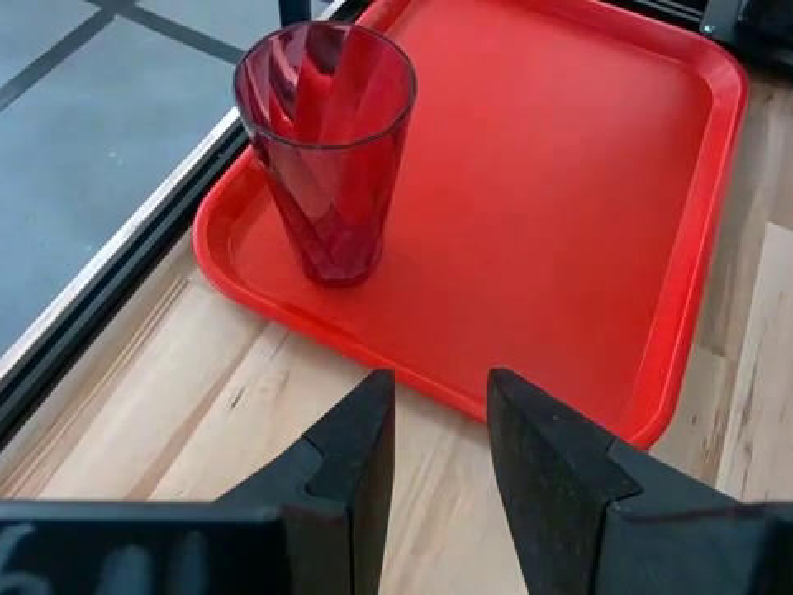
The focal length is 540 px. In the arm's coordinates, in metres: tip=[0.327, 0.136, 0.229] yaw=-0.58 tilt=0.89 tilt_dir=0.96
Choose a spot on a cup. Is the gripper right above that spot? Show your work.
Cup: pixel (322, 76)
Where the gripper would land: (401, 541)
Offset right in the image ≈ -0.050 m
Offset up in the image ≈ 0.223 m
Image right, in the arm's axes = (cos(yaw), sin(yaw)) = (cos(-0.58), sin(-0.58)) = (0.836, -0.548)
Image up, in the arm's axes = (-sin(yaw), cos(yaw)) = (0.548, 0.836)
Move = offset right × image right + offset up × image up = -0.050 × (0.836, -0.548) + 0.223 × (0.548, 0.836) = (0.080, 0.214) m
Goal = tip + move = (0.327, 0.136) + (0.080, 0.214) = (0.407, 0.350) m
Distance to move = √(0.080² + 0.214²) = 0.228 m
Lined up (within 0.02 m)? 0.228 ≥ 0.02, so no
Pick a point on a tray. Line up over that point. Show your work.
Tray: pixel (536, 280)
Where the gripper would land: (401, 541)
Offset right in the image ≈ 0.100 m
Offset up in the image ≈ 0.181 m
Image right, in the arm's axes = (cos(yaw), sin(yaw)) = (cos(-0.58), sin(-0.58)) = (0.836, -0.548)
Image up, in the arm's axes = (-sin(yaw), cos(yaw)) = (0.548, 0.836)
Move = offset right × image right + offset up × image up = 0.100 × (0.836, -0.548) + 0.181 × (0.548, 0.836) = (0.183, 0.097) m
Goal = tip + move = (0.327, 0.136) + (0.183, 0.097) = (0.510, 0.233) m
Distance to move = √(0.183² + 0.097²) = 0.207 m
Already lined up (within 0.02 m)? 0.207 ≥ 0.02, so no
